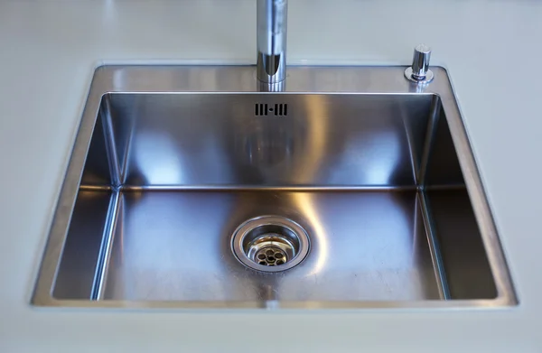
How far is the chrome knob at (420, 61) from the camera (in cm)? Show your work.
Opposite edges: (420, 44), (420, 83)
Physical size ≈ 6.4 cm
Size in pixels = 83 − 44 = 39 px
Focal length ≈ 680 px
Distance = focal length × physical size ÷ size in pixels = 680 × 6.4 ÷ 39 = 111.6 cm
